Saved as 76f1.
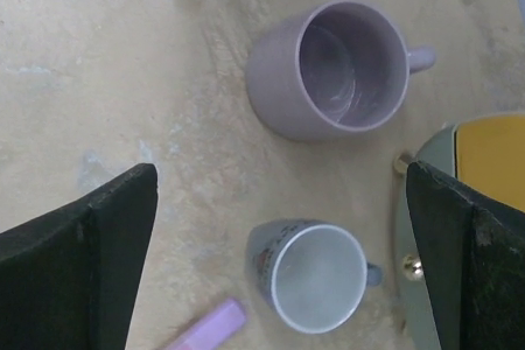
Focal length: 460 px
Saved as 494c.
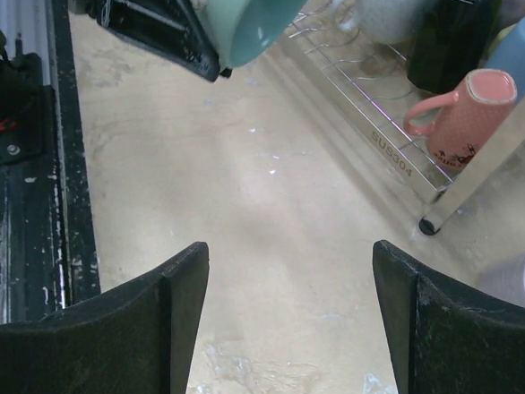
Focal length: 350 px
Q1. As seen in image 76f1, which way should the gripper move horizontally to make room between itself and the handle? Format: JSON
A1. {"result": "left"}

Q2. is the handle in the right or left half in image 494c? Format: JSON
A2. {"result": "right"}

